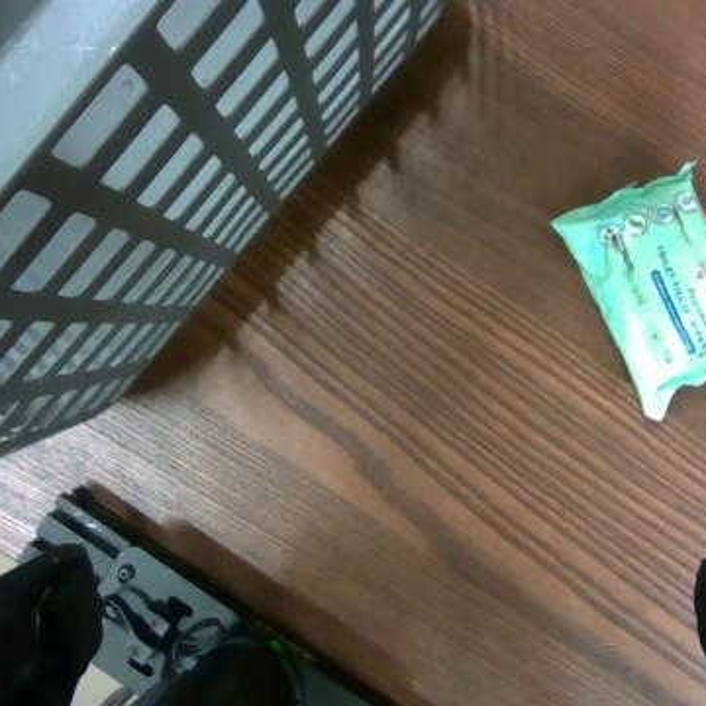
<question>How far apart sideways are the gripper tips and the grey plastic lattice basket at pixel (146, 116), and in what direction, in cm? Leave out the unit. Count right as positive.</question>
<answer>-6.4</answer>
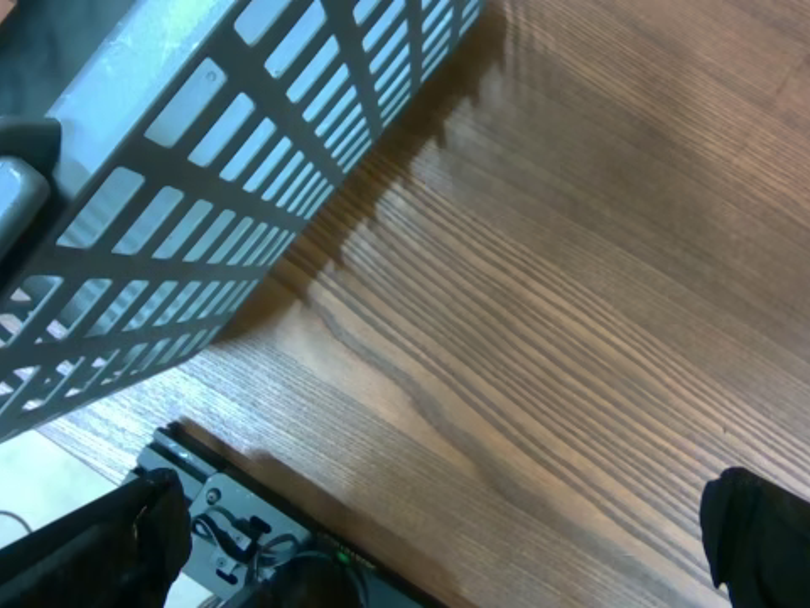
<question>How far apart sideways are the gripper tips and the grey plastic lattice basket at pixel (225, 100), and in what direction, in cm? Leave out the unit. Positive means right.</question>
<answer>-6.5</answer>
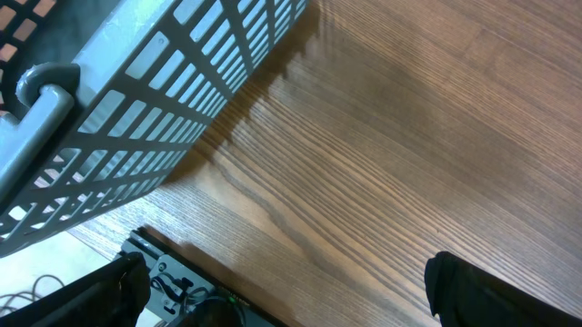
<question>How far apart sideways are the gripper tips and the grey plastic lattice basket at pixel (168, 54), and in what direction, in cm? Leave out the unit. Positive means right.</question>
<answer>-6.5</answer>
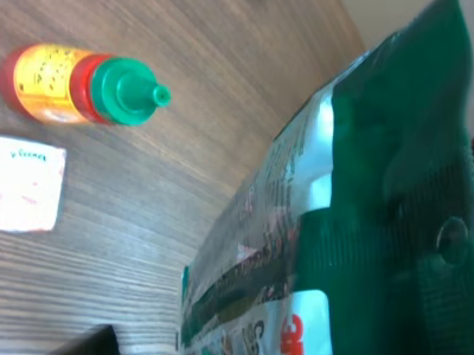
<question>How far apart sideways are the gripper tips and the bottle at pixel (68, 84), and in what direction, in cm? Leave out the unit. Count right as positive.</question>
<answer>-12.8</answer>
